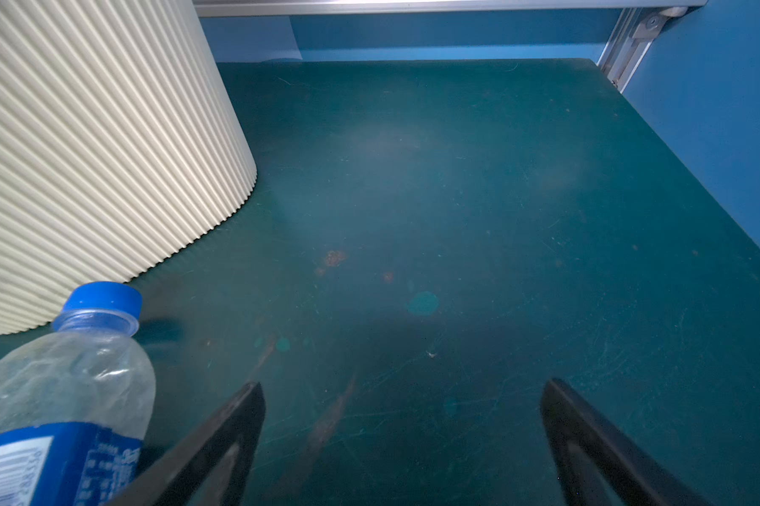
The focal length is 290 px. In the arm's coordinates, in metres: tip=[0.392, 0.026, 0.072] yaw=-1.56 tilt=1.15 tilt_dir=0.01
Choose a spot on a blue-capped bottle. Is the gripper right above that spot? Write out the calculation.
Blue-capped bottle: pixel (73, 386)
Where the gripper would land: (392, 424)
Error right in the image ≈ -0.126 m
Error up in the image ≈ 0.008 m
Image right, in the arm's axes = (cos(yaw), sin(yaw)) = (cos(-1.56), sin(-1.56)) = (0.011, -1.000)
Image up, in the arm's axes = (-sin(yaw), cos(yaw)) = (1.000, 0.011)
Move = error right × image right + error up × image up = -0.126 × (0.011, -1.000) + 0.008 × (1.000, 0.011) = (0.007, 0.126) m
New position = tip + move = (0.392, 0.026) + (0.007, 0.126) = (0.399, 0.152) m
Distance to move = √(0.007² + 0.126²) = 0.126 m
Lined up (within 0.02 m)? 0.126 ≥ 0.02, so no
